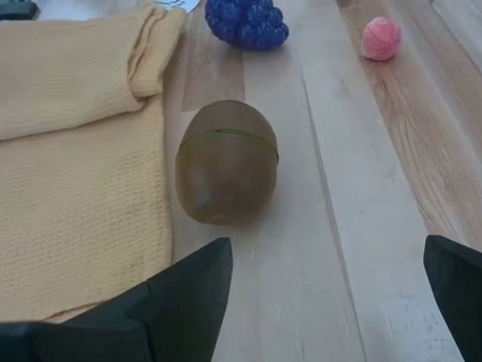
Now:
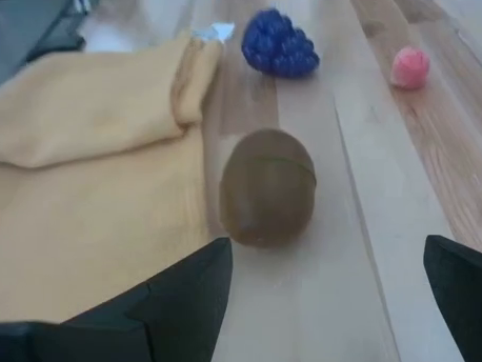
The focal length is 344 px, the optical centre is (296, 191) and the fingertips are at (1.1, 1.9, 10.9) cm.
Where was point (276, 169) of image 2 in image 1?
[236, 144]
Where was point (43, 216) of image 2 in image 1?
out of view
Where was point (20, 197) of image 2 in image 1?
out of view
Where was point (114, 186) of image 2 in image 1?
[67, 163]
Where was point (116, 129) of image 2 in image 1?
[69, 103]
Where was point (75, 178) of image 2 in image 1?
[25, 154]
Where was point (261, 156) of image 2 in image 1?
[221, 129]
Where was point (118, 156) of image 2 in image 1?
[71, 131]
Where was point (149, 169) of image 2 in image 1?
[106, 145]
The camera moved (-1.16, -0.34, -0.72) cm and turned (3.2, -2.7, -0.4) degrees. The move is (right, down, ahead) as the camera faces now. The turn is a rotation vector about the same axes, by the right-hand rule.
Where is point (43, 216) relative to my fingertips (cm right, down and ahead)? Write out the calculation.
In image 1: out of view, so can't triangulate
Estimated depth ≈ 21.9 cm
Right of the camera ≈ -16.3 cm
Down from the camera ≈ 1.6 cm
From the fingertips = (right, down, depth) - fingertips = (-16.3, 1.6, 21.9) - (1.1, 1.9, 10.9) = (-17.4, -0.3, 11.0) cm
Would the fingertips close on that exact spot? no
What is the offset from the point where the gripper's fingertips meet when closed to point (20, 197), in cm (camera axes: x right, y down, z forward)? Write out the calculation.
In image 1: out of view, so can't triangulate
Estimated depth ≈ 23.1 cm
Right of the camera ≈ -18.8 cm
Down from the camera ≈ 0.4 cm
From the fingertips = (right, down, depth) - fingertips = (-18.8, 0.4, 23.1) - (1.1, 1.9, 10.9) = (-19.9, -1.5, 12.2) cm
Would the fingertips close on that exact spot? no
